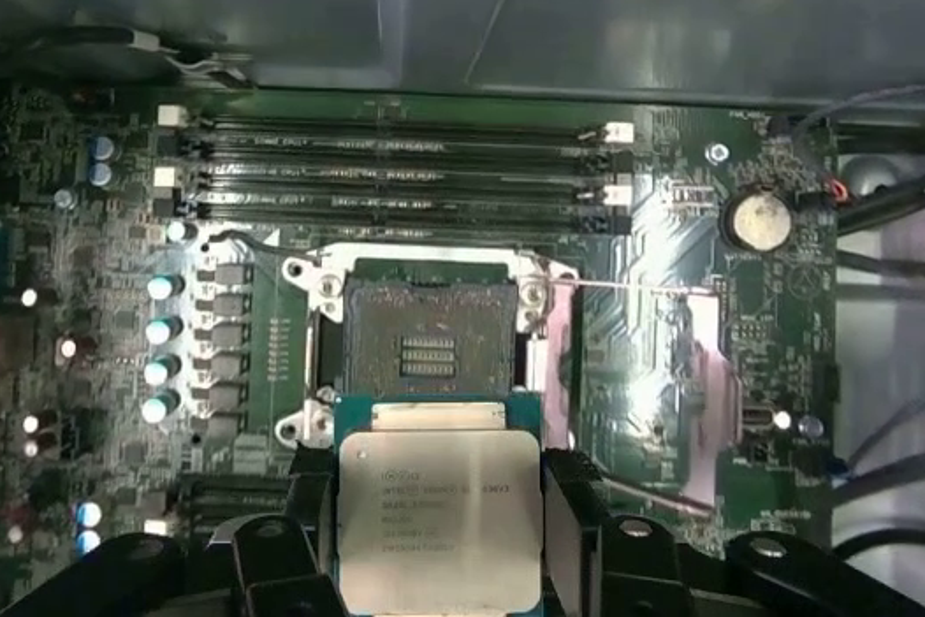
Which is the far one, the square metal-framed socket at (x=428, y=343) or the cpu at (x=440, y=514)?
The square metal-framed socket
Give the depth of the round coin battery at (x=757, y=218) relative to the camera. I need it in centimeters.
23.9 centimeters
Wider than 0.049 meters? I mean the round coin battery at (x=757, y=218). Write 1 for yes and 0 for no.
0
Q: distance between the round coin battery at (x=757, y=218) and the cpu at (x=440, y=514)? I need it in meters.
0.160 meters
